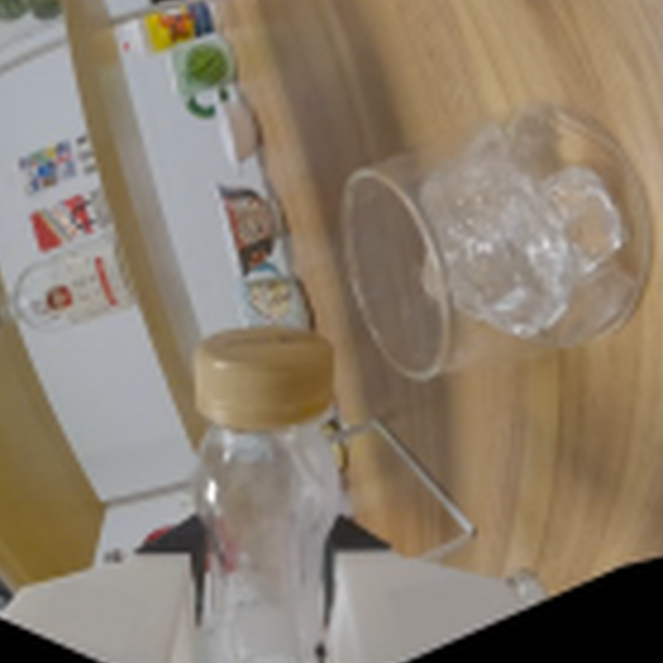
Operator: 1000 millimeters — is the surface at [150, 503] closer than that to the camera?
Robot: no
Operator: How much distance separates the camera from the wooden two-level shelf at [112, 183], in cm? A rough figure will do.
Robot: 15 centimeters
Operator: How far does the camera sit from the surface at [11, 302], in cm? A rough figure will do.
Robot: 16 centimeters
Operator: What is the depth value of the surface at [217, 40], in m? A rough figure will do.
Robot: 0.50 meters
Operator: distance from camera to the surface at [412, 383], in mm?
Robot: 332 millimeters
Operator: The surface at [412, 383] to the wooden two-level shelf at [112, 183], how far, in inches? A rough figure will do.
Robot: 10 inches
